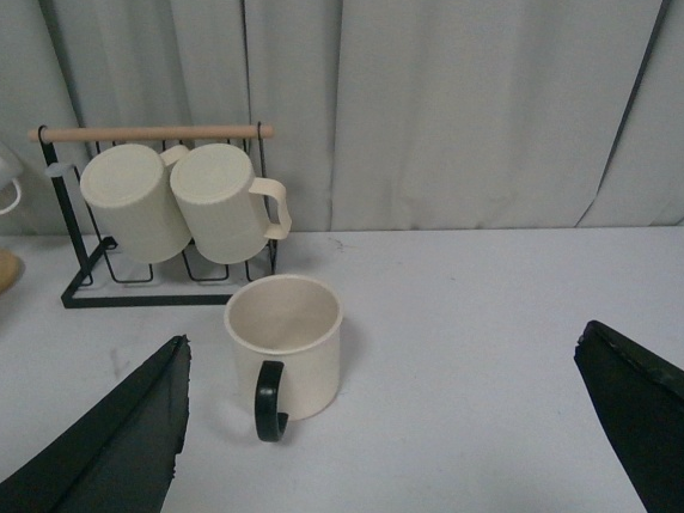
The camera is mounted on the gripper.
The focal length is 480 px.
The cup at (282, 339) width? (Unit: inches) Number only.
3.1
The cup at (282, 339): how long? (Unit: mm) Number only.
120
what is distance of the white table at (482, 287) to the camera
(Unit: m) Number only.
0.540
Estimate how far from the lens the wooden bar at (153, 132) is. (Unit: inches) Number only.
18.9
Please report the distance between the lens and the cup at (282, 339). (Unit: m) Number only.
0.454
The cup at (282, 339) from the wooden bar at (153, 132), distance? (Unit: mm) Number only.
244
